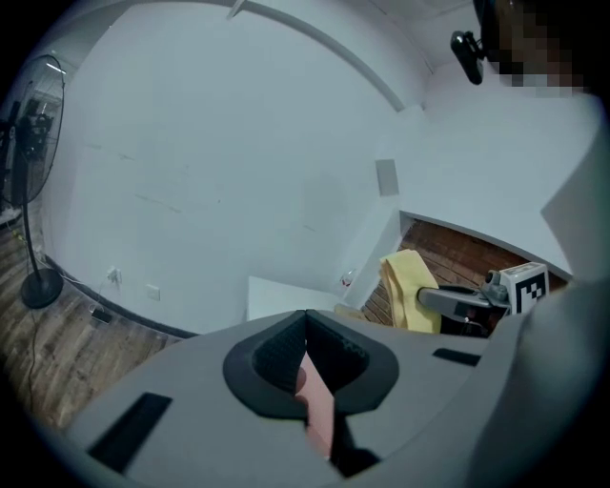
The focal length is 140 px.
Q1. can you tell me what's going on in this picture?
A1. it's a fisheye view from a gripper in a white-walled room, with a second gripper holding something yellow on the right and a standing fan off to the left.

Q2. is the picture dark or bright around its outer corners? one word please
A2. dark

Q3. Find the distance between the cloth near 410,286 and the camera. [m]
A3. 0.183 m

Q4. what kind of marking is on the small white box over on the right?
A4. it has a blocky black and white square marker on it.

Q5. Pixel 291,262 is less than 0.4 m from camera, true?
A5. no

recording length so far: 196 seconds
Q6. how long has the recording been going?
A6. it's been going for 196 seconds.

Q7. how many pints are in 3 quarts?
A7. there are 6 pints in 3 quarts.

